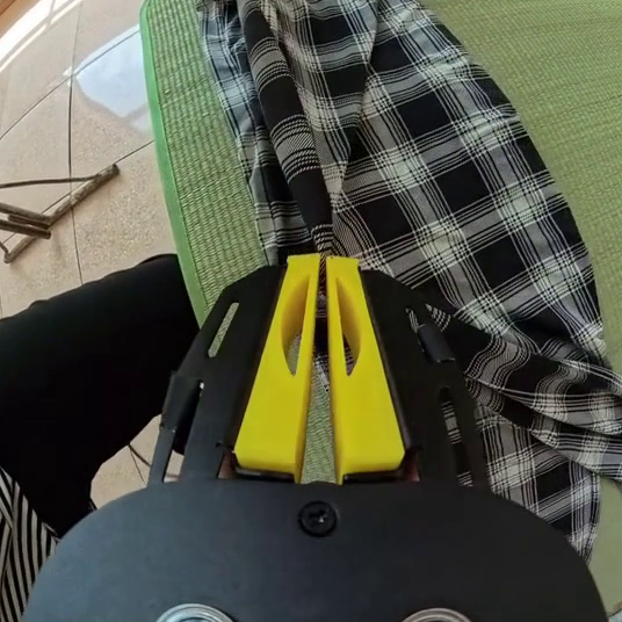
**Does the surface at (211, 174) appear closer to the camera than the surface at (299, 103) in this picture? Answer yes or no.**
no

**The surface at (501, 86) closer than 0.17 m to the lens? Answer yes or no.**
no

**Find the depth of the surface at (526, 197). [meters] Just the number.**
0.225

**From the camera, how far is the surface at (477, 96) in meters? Just the number.**
0.224

**What distance is the surface at (404, 225) from the camera at in meters? Just the number.**
0.244

